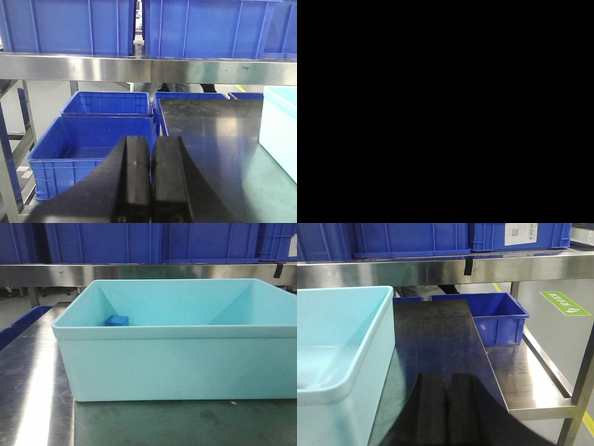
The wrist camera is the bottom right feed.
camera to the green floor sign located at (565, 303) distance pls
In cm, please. 251.9 centimeters
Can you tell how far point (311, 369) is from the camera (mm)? 348 millimeters
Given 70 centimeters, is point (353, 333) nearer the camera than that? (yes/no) Yes
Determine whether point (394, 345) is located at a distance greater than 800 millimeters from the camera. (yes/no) No
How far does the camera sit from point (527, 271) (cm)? 55.6 centimeters
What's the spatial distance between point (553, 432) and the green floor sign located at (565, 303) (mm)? 1756 millimeters
